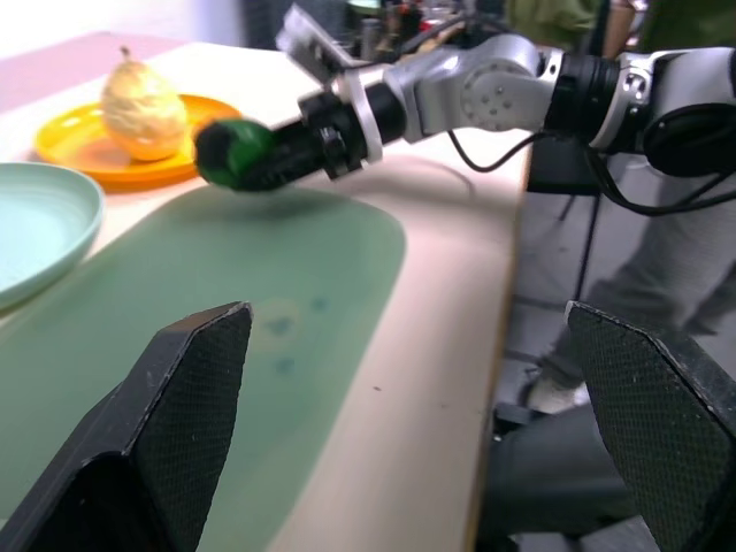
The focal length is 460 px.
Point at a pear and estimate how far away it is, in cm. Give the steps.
Position in the image: (144, 112)
Edges: (116, 141), (165, 79)
Apparent size = sqrt((165 - 116)**2 + (141 - 79)**2) = 79 px
Physical size ~ 7.1 cm
Distance = focal length * physical size / apparent size = 460 * 7.1 / 79 = 41.3 cm
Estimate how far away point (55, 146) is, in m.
0.432
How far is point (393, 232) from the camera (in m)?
0.351
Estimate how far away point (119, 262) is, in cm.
31.4
